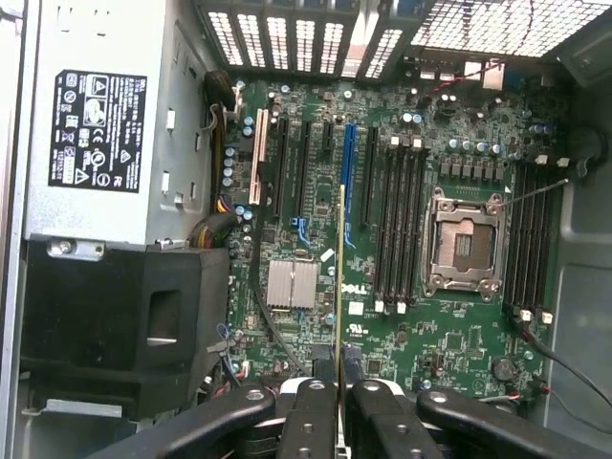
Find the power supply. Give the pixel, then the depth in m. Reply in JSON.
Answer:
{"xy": [97, 125], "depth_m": 0.205}

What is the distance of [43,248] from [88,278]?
30mm

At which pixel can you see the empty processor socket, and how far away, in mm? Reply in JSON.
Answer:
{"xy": [466, 239], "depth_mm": 353}

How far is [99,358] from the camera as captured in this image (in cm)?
20.6

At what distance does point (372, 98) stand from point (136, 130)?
8.90 inches

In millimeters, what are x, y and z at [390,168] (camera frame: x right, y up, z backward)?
(80, 61, -350)

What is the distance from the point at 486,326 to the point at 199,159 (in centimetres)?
30.3

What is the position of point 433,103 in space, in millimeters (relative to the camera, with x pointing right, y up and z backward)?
(121, 123, -353)

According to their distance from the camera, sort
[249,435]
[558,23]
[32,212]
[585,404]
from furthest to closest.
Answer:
[585,404]
[558,23]
[32,212]
[249,435]

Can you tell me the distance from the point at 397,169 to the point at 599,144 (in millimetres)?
171

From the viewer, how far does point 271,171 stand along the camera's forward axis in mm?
347

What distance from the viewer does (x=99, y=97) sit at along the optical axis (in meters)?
0.205

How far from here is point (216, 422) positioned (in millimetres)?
87

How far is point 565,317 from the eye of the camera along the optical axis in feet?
1.117

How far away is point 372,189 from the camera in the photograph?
346mm

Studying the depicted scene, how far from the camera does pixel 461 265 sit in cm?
35.2

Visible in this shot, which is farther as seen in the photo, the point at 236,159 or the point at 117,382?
the point at 236,159

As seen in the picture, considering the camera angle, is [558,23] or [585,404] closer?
[558,23]

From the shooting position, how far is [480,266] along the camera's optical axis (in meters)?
0.353

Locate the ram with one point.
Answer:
(341,278)
